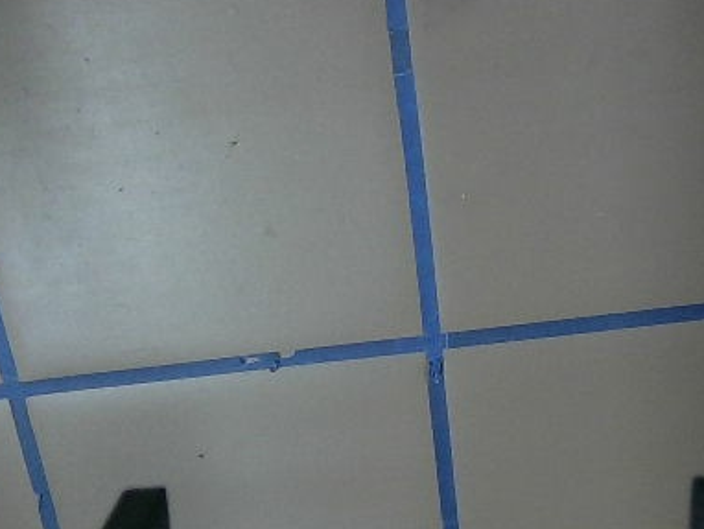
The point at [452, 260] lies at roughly 48.0 centimeters from the camera.
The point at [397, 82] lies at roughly 44.2 centimeters from the camera.
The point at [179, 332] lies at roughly 50.0 centimeters from the camera.
